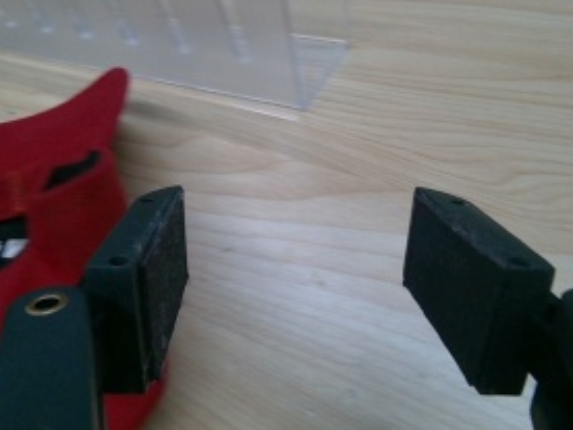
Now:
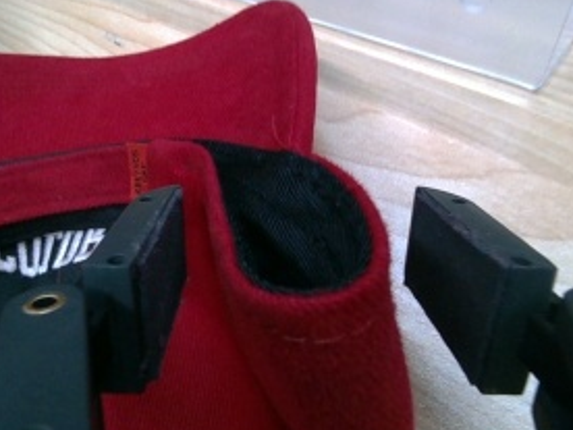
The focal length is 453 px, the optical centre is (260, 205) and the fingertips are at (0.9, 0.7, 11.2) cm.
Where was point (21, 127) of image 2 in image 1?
out of view
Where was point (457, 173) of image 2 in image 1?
[249, 168]
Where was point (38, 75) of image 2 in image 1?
out of view
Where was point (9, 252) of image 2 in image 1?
out of view
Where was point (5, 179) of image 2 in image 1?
out of view
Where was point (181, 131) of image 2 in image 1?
[52, 167]
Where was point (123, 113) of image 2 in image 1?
[12, 161]
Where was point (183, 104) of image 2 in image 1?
[55, 149]
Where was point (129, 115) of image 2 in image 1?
[16, 161]
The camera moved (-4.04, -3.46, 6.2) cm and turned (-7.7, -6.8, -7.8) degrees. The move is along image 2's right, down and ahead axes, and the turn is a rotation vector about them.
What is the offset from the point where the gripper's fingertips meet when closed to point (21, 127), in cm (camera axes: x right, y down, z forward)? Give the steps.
Match in image 1: out of view, so can't triangulate
Depth by eye ≈ 17.6 cm
Right of the camera = (x − centre x) × depth / focal length = (21 − 260) × 17.6 / 453 = -9.3 cm
Down from the camera = (y − centre y) × depth / focal length = (127 − 205) × 17.6 / 453 = -3.0 cm
Offset = (right, down, depth) − fingertips = (-9.3, -3.0, 17.6) − (0.9, 0.7, 11.2) = (-10.2, -3.7, 6.4) cm
Between the fingers? no
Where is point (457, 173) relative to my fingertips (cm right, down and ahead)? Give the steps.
Match in image 1: (249, 168)
Lens distortion: small
Without the rotation = (249, 168) rotated by (7.7, 6.8, 7.8) degrees = (313, 108)
Shift in x = 313 − 457 = -144 px
Pixels from centre = 313 − 260 = 53 px
Depth = (focal length × move right − pixels from centre × move ahead) / shift = (453 × (-4.04) − 53 × 6.2) / (-144) = (-1830.12 − 328.6) / (-144) = -2158.72 / (-144) = 15.0 cm
Right of the camera = (x − centre x) × depth / focal length = (457 − 260) × 15.0 / 453 = 6.5 cm
Down from the camera = (y − centre y) × depth / focal length = (173 − 205) × 15.0 / 453 = -1.1 cm
Offset = (right, down, depth) − fingertips = (6.5, -1.1, 15.0) − (0.9, 0.7, 11.2) = (5.6, -1.8, 3.8) cm
Between the fingers? no
